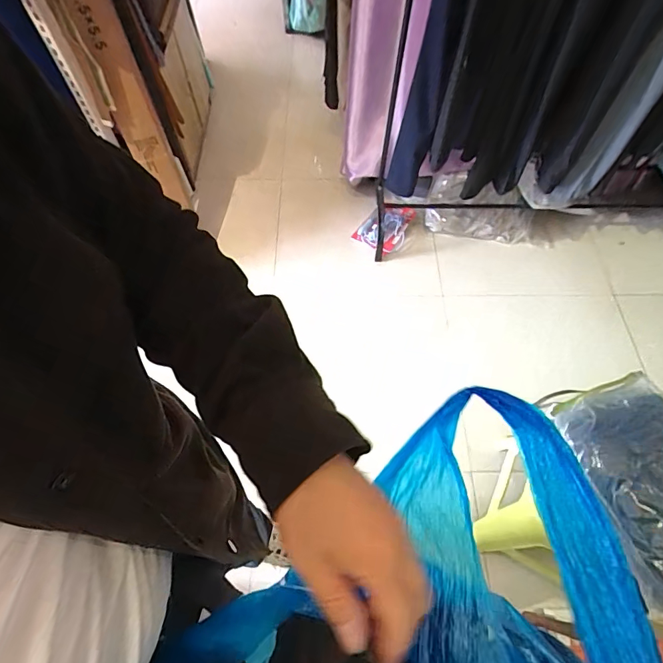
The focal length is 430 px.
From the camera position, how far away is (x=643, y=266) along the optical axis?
139.6 cm

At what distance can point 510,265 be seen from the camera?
1.527 metres

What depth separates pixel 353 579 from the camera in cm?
23.6

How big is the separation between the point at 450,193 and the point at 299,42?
4.462 ft

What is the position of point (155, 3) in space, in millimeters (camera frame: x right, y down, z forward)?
(-739, -1378, 1786)

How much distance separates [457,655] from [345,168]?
152.3 centimetres

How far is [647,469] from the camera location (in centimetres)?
72.5

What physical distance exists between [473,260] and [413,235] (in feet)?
0.780

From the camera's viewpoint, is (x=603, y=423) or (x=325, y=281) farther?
(x=325, y=281)

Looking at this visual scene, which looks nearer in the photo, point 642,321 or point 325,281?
point 642,321

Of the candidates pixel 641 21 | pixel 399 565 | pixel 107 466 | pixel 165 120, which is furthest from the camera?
pixel 165 120

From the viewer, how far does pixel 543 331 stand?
1425 mm

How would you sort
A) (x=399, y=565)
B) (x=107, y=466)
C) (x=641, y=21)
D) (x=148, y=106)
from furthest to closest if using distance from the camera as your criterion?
(x=148, y=106), (x=641, y=21), (x=399, y=565), (x=107, y=466)

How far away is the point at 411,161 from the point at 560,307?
0.685m

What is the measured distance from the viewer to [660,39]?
0.892 metres

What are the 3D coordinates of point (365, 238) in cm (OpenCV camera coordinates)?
(12.7, -34.3, 156.6)

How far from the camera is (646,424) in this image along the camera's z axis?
0.765 metres

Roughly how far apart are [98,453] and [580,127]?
1.356 m

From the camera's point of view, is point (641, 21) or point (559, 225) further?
point (559, 225)

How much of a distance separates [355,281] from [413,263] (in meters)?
0.270

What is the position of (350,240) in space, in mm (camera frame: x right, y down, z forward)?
(73, -347, 1622)

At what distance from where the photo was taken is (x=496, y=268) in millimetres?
1557

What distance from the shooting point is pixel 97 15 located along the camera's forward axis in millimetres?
1053
